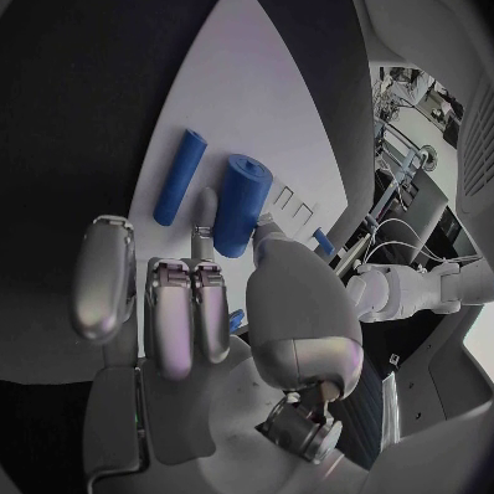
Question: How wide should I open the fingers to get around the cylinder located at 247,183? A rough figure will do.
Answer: 27 millimeters

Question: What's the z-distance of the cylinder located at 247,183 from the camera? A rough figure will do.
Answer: 96 millimeters

